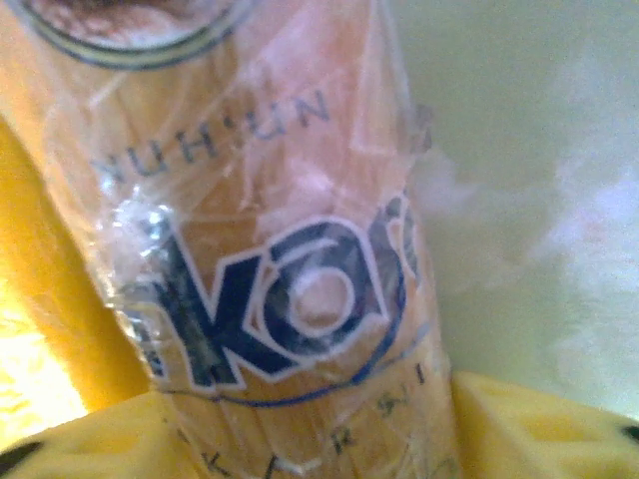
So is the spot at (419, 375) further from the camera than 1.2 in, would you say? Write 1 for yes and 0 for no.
1

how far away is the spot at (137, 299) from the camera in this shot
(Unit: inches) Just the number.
2.4

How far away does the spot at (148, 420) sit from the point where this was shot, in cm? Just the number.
7.0

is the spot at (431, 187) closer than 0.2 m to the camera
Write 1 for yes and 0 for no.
1

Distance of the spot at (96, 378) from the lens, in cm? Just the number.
8.7

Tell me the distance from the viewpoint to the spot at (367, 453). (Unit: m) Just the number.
0.067

